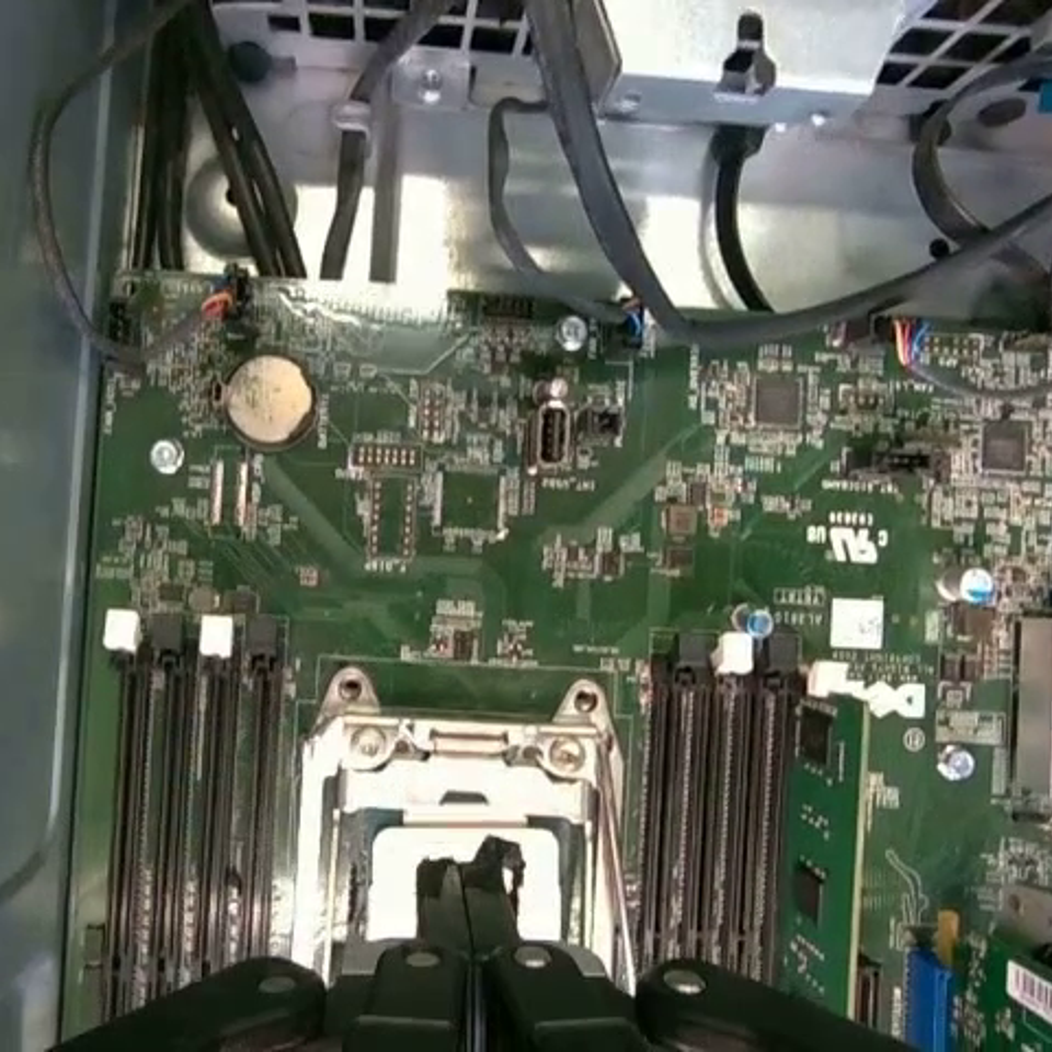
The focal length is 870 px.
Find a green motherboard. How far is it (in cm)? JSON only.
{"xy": [588, 549], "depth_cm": 21.0}
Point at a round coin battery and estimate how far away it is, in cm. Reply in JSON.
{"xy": [268, 399], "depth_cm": 20.1}
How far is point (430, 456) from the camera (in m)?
0.209
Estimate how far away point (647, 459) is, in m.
0.211
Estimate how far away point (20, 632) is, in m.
0.175
